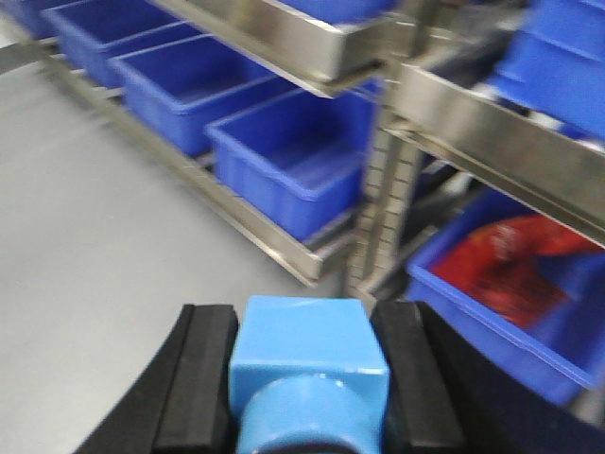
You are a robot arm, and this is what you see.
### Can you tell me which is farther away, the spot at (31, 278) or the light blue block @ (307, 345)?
the spot at (31, 278)

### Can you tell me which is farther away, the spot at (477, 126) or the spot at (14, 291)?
the spot at (14, 291)

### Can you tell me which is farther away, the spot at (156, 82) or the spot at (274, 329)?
the spot at (156, 82)

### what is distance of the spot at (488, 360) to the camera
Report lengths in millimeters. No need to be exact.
90 millimetres

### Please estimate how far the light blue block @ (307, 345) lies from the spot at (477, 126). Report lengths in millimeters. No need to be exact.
566 millimetres

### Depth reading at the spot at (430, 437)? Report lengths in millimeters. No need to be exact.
76 millimetres

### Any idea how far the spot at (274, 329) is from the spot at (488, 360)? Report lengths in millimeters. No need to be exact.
42 millimetres

